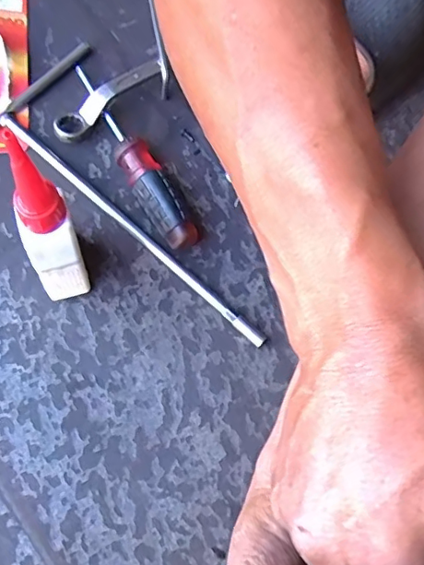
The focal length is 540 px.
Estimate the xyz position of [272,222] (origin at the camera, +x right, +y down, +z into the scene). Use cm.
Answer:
(2.4, -2.4, 22.9)

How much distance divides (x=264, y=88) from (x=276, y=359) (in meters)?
0.257

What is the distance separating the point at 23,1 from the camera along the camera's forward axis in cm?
49.2

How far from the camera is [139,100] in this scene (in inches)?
18.94

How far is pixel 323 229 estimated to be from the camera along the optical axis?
8.43 inches

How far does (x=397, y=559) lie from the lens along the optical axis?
17.6cm

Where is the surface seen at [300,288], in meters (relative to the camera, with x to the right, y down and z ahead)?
(0.035, 0.003, 0.226)

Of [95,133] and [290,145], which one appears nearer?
[290,145]

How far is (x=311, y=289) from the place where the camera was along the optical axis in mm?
223

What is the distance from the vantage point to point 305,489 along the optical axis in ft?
0.659

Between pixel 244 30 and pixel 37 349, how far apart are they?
0.946 ft

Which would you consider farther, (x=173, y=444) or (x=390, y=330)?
(x=173, y=444)

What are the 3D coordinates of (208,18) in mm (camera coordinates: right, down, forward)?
(-2, -102, 219)

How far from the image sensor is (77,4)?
1.644 ft

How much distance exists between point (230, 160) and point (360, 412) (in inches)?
4.47

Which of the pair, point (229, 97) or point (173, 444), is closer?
point (229, 97)

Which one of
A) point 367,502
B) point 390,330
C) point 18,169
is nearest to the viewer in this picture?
point 367,502

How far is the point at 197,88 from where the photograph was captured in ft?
0.775

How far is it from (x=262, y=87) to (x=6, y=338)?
291 mm

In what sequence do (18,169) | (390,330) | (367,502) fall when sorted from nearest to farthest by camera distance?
(367,502) < (390,330) < (18,169)

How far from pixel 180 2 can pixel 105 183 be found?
246 millimetres

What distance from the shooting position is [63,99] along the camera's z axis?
0.471 meters

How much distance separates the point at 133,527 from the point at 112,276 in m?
0.194
